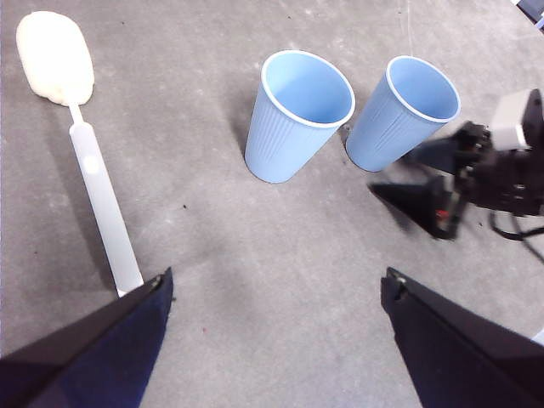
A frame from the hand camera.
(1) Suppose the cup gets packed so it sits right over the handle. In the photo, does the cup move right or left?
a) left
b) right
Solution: a
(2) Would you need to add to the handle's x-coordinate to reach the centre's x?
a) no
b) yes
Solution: b
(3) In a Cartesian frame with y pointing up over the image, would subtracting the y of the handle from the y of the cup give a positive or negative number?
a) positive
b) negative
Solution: a
